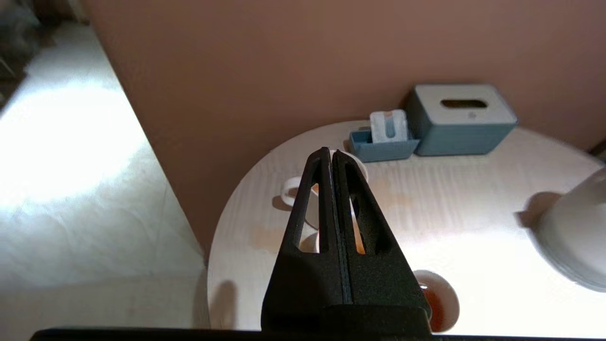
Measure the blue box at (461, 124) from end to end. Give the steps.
True size ≈ 14.0 cm
Endpoints: (461, 84), (461, 154)
Apparent size = 154 - 84 = 70 px
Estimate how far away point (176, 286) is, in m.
1.185
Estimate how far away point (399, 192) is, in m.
0.558
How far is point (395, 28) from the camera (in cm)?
51.7
